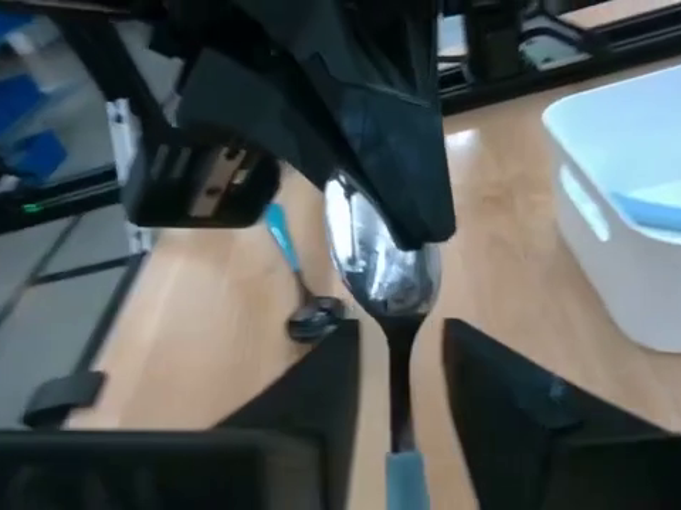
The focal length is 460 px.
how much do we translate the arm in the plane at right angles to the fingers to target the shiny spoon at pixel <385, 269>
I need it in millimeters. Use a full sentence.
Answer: The offset is 4 mm to the left and 17 mm up.
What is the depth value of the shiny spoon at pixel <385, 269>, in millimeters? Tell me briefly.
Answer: It's 102 mm away.
